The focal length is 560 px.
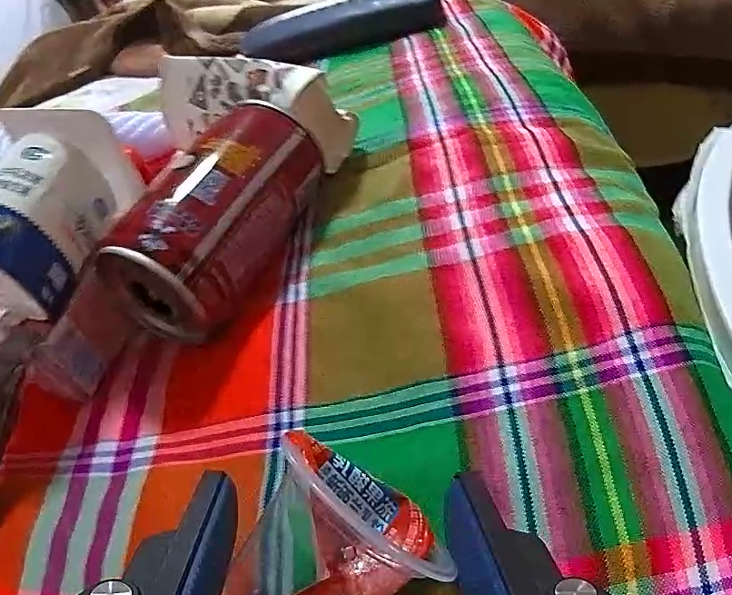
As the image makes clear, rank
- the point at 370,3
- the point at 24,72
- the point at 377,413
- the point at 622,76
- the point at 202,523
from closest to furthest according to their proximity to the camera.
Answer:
the point at 202,523 < the point at 377,413 < the point at 370,3 < the point at 622,76 < the point at 24,72

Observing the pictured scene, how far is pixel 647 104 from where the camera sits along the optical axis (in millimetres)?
556

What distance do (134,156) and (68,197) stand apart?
9.5 cm

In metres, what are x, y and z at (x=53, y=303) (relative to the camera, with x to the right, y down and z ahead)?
(-0.104, 0.000, 0.166)

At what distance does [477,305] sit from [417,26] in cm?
26.3

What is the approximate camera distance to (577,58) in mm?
532

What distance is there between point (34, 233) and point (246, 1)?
86.8 cm

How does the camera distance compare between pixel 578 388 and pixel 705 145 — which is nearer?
pixel 578 388

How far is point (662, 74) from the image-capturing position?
53.0cm

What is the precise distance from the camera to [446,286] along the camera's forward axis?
0.170 meters

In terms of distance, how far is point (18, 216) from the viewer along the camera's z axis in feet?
0.494

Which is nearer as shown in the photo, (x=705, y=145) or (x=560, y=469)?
(x=560, y=469)

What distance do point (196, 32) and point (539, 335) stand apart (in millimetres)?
794

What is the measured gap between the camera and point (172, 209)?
166 millimetres

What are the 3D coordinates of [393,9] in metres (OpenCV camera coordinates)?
(0.021, -0.196, 0.345)

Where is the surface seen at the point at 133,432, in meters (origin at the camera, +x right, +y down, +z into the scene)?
(-0.075, 0.043, 0.167)

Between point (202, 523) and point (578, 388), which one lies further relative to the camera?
point (578, 388)

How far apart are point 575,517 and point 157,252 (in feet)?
0.437

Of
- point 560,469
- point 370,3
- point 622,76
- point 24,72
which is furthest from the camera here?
point 24,72

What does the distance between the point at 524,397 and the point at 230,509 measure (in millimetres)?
76

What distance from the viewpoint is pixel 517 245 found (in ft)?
0.566

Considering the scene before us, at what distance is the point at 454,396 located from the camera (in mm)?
142

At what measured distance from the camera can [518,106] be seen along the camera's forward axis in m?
0.234
